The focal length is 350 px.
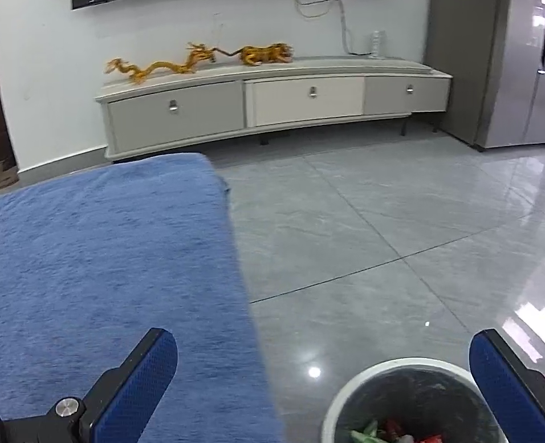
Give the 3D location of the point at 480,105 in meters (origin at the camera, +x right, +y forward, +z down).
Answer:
(1.097, 1.573, -0.647)

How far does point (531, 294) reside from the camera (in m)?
0.826

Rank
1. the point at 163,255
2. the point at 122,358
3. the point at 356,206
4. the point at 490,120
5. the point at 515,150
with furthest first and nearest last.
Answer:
the point at 515,150 → the point at 490,120 → the point at 356,206 → the point at 163,255 → the point at 122,358

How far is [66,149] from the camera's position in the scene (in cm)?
156.8

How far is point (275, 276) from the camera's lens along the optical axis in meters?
0.966

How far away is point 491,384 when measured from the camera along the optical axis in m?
0.079

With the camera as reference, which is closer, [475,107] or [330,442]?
[330,442]

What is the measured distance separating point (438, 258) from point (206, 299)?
91.7 cm

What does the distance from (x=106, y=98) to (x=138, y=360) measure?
1.451 metres

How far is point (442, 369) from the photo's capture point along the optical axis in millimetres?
408

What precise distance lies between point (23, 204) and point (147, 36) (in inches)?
52.22

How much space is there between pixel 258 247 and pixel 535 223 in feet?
3.626

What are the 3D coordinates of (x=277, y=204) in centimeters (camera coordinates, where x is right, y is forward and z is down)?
(1.7, 127.1, -6.2)

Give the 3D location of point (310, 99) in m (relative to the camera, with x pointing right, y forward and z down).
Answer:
(0.166, 1.568, -0.573)

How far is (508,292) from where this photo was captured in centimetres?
84.6

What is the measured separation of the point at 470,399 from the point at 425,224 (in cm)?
84.7

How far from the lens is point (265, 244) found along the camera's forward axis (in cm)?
108.1

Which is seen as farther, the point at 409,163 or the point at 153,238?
the point at 409,163

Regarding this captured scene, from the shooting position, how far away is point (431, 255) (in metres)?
1.005

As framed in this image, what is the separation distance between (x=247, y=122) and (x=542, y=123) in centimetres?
182.5

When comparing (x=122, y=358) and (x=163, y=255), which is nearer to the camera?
(x=122, y=358)

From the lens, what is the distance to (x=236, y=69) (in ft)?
4.760

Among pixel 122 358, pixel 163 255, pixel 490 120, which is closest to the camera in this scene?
pixel 122 358
